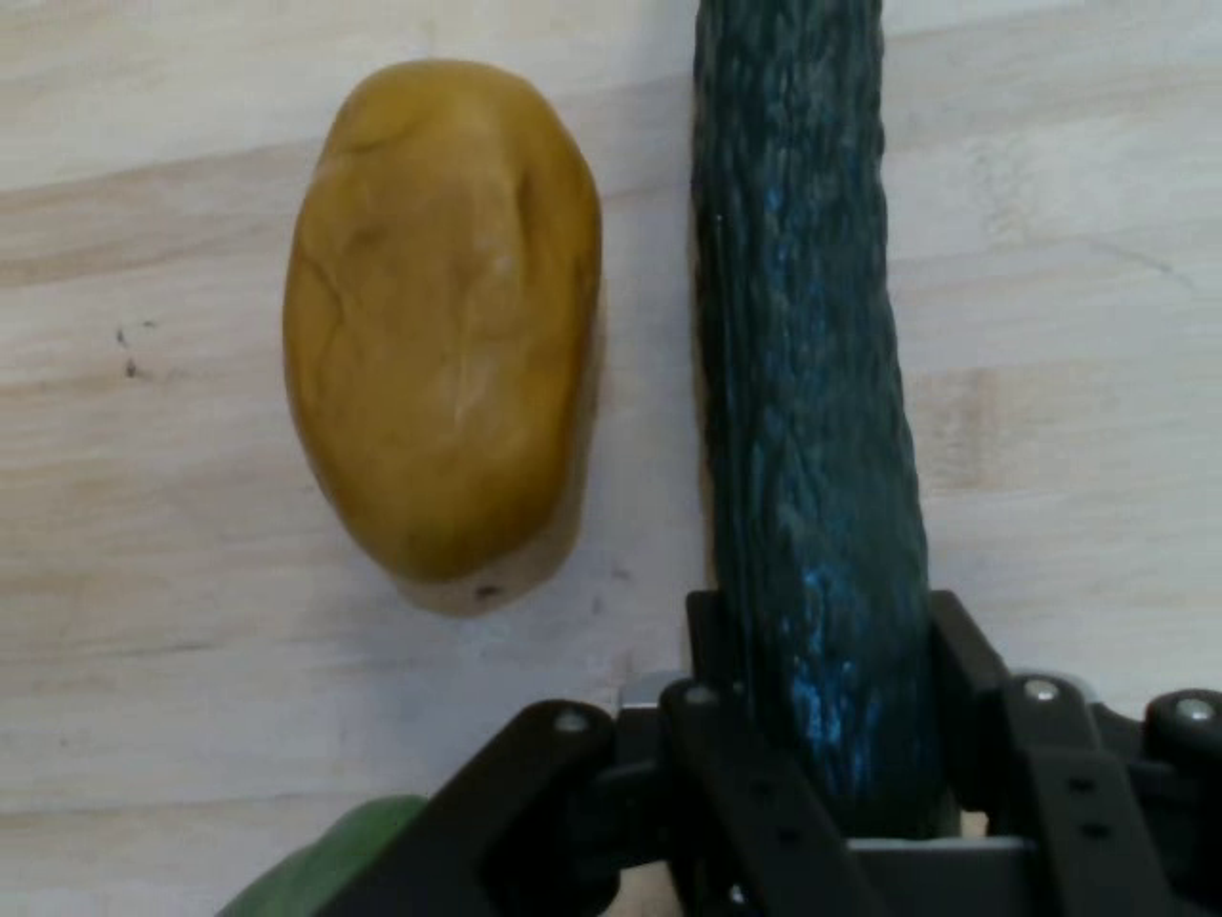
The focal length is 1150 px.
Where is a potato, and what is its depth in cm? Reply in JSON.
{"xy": [443, 316], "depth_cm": 18.7}
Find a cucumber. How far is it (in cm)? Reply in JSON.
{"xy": [812, 383], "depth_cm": 16.1}
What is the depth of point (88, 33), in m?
0.277
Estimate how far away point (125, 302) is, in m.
0.264
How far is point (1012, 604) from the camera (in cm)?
21.6
